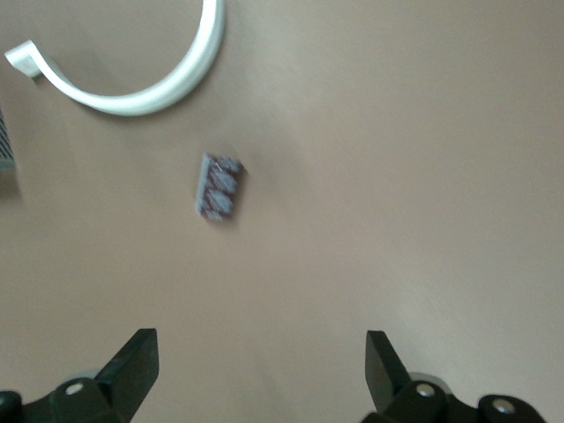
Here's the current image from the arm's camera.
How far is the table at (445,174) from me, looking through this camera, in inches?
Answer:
Around 11.1 inches.
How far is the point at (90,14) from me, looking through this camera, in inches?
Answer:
Around 11.7 inches.
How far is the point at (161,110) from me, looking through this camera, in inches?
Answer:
Around 11.7 inches.
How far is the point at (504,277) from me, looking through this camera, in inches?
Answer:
Around 11.1 inches.
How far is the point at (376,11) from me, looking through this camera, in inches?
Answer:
Around 11.0 inches.
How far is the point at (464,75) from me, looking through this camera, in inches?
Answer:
Around 10.8 inches.
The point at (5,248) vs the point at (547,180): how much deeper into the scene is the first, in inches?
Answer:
Around 1.6 inches.
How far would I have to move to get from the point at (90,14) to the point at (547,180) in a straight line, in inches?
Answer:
Around 15.6 inches.
